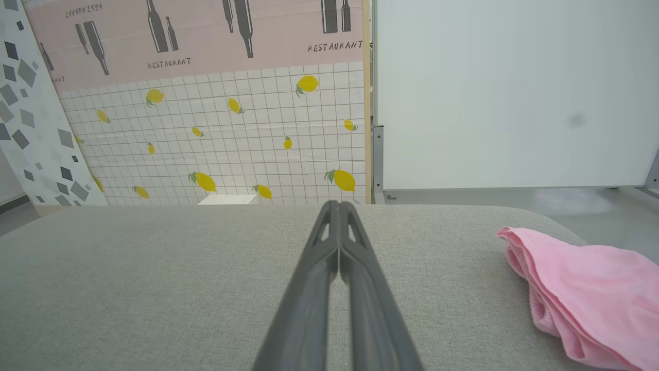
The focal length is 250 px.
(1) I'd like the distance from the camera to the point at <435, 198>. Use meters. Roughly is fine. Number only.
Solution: 1.12
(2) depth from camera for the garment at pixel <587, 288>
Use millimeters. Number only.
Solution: 216
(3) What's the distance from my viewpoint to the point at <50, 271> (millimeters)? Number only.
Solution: 339
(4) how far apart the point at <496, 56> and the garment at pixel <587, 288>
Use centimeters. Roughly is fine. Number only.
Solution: 89
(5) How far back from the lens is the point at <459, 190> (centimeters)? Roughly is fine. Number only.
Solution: 109
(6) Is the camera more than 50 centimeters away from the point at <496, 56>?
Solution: yes
